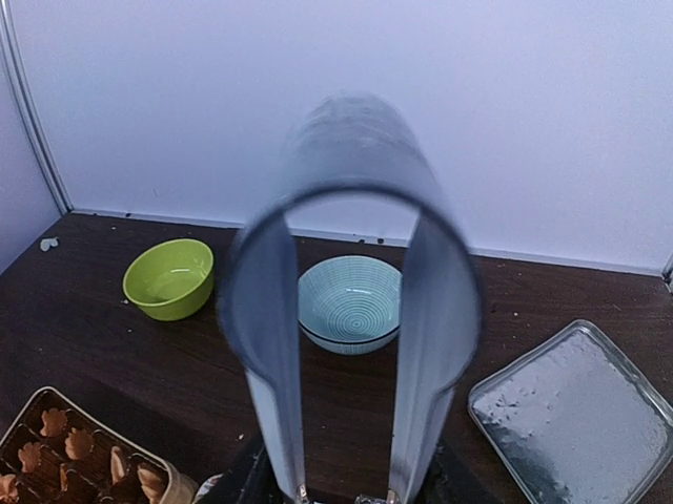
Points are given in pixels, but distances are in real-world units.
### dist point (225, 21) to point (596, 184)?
Best guess: 50.8 cm.

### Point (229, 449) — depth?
Maybe 26.2 cm.

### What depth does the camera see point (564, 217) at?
Approximately 41.2 cm.

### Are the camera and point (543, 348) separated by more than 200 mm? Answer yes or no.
Yes

